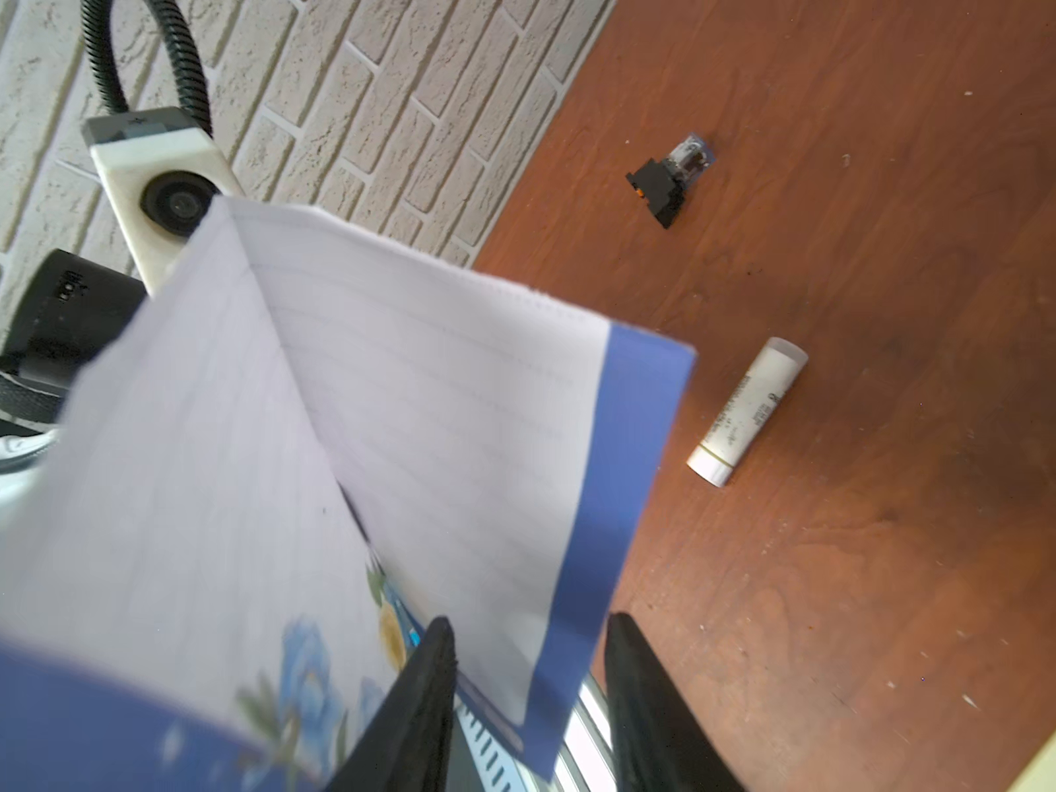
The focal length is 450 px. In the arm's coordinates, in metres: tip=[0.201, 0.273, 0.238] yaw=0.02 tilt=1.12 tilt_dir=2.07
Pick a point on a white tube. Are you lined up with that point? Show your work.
White tube: at (781, 358)
Going straight down, the gripper lands at: (814, 624)
Gap right in the picture ≈ 0.024 m (as if seen from straight overhead; perspective puts the point's pixel left of the landing spot)
Gap up in the picture ≈ 0.142 m
Picture right, in the arm's axes = (cos(yaw), sin(yaw)) = (cos(0.02), sin(0.02)) = (1.000, 0.020)
Picture up, in the arm's axes = (-sin(yaw), cos(yaw)) = (-0.020, 1.000)
Move = gap right × picture right + gap up × picture up = 0.024 × (1.000, 0.020) + 0.142 × (-0.020, 1.000) = (0.021, 0.142) m
Target = tip + move = (0.201, 0.273) + (0.021, 0.142) = (0.222, 0.415) m
Length of the move = √(0.021² + 0.142²) = 0.144 m
Lined up (within 0.02 m)? 0.144 ≥ 0.02, so no
